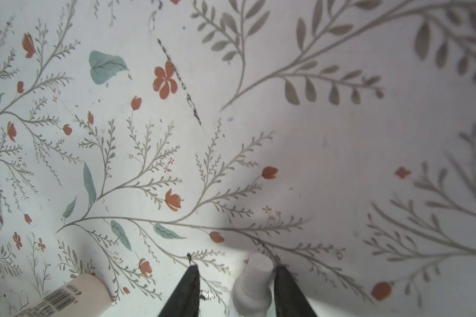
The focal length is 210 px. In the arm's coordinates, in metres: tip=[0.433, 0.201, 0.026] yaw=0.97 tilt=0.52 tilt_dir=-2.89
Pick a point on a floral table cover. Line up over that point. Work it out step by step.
Floral table cover: at (327, 141)
Going straight down, the gripper lands at: (242, 273)
Gap right in the picture ≈ 0.035 m
Gap up in the picture ≈ 0.060 m
Picture right, in the arm's axes = (cos(yaw), sin(yaw)) = (cos(0.97), sin(0.97)) = (0.565, 0.825)
Picture up, in the arm's axes = (-sin(yaw), cos(yaw)) = (-0.825, 0.565)
Move = gap right × picture right + gap up × picture up = 0.035 × (0.565, 0.825) + 0.060 × (-0.825, 0.565) = (-0.030, 0.063) m
Target = tip + move = (0.433, 0.201) + (-0.030, 0.063) = (0.403, 0.264) m
Distance to move = √((-0.030)² + 0.063²) = 0.070 m
Lined up already (within 0.02 m)? 0.070 ≥ 0.02, so no
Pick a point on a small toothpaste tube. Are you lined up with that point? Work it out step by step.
Small toothpaste tube: at (252, 289)
Going straight down, the gripper lands at: (242, 273)
Gap right in the picture ≈ 0.006 m
Gap up in the picture ≈ -0.005 m
Picture right, in the arm's axes = (cos(yaw), sin(yaw)) = (cos(0.97), sin(0.97)) = (0.565, 0.825)
Picture up, in the arm's axes = (-sin(yaw), cos(yaw)) = (-0.825, 0.565)
Move = gap right × picture right + gap up × picture up = 0.006 × (0.565, 0.825) + (-0.005) × (-0.825, 0.565) = (0.008, 0.002) m
Target = tip + move = (0.433, 0.201) + (0.008, 0.002) = (0.441, 0.203) m
Distance to move = √(0.008² + 0.002²) = 0.008 m
Lined up (within 0.02 m)? 0.008 < 0.02, so yes
